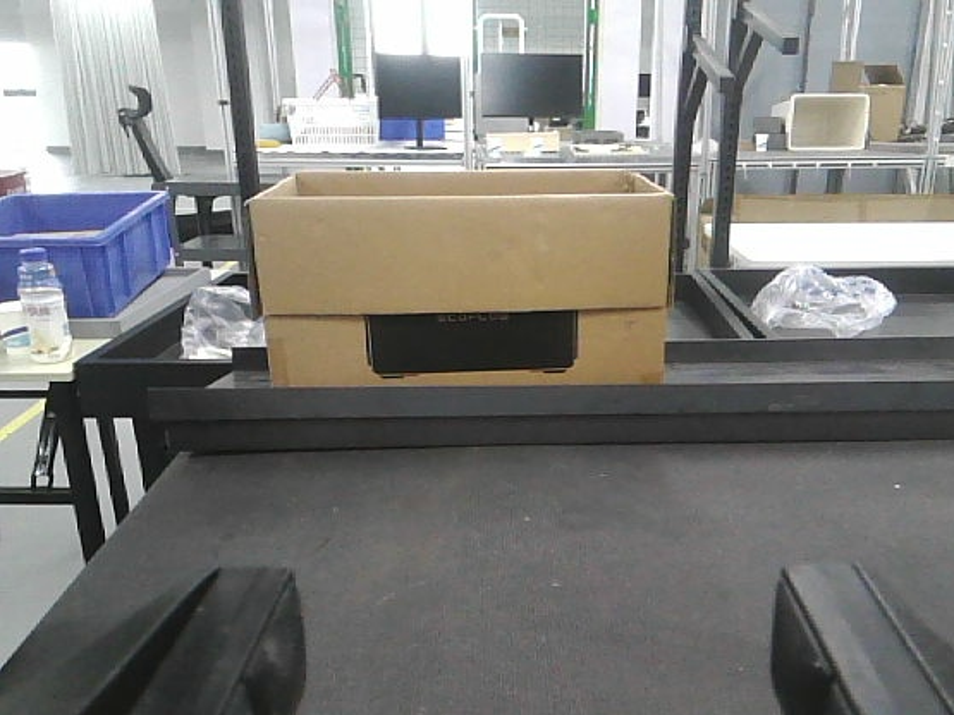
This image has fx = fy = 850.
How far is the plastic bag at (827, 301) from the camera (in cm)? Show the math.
Actual span ≈ 24.9 cm
Opposite edges: (761, 291), (891, 311)
Apparent span = √((891 − 761)² + (311 − 291)²) = 132 px
Distance from the camera = focal length × actual span ÷ apparent span = 850 × 24.9 ÷ 132 = 160.3 cm
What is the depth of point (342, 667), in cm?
62.3
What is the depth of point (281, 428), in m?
0.950
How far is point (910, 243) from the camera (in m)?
2.204
